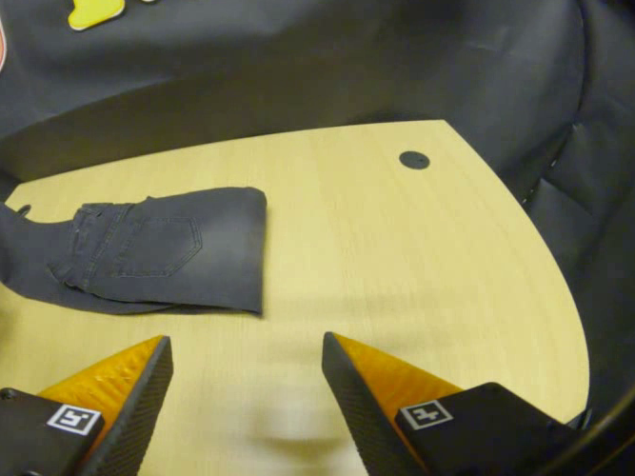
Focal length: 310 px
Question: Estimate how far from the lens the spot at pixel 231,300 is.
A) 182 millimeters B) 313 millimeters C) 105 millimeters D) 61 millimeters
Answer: B)

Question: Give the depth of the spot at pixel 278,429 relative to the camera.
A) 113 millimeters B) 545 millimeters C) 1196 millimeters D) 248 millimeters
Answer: D)

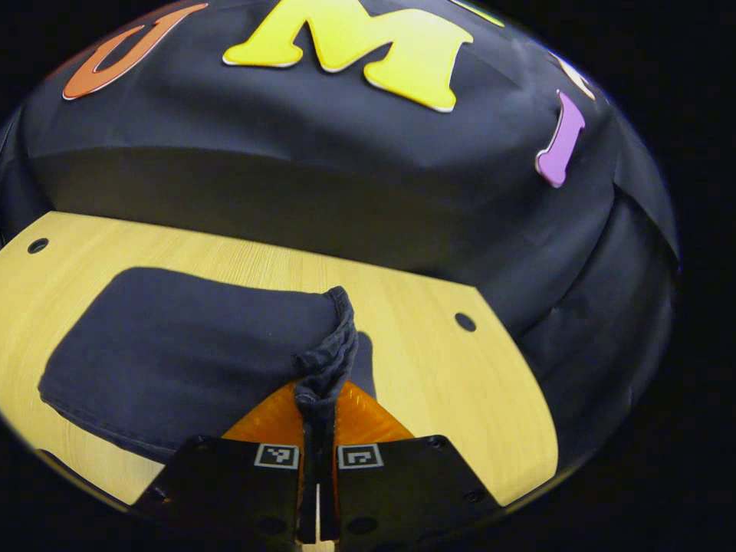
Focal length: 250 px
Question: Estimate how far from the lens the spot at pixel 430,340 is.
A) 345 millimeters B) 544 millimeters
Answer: A)

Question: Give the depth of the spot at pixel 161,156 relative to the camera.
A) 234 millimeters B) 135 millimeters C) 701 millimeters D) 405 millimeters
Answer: A)

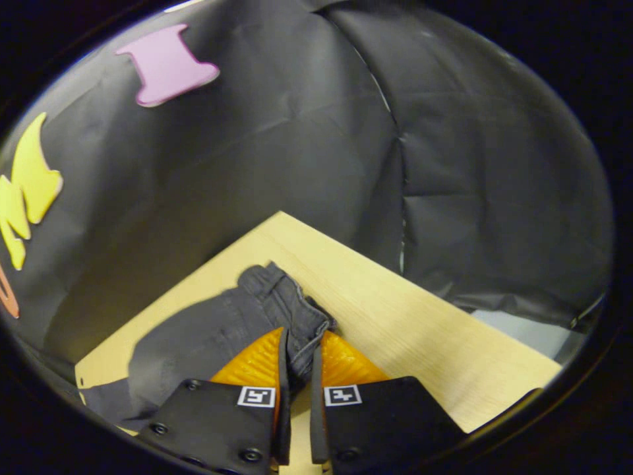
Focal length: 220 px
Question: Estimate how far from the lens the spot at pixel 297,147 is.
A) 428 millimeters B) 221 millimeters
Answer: A)

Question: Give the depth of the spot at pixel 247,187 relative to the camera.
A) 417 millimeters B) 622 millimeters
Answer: A)

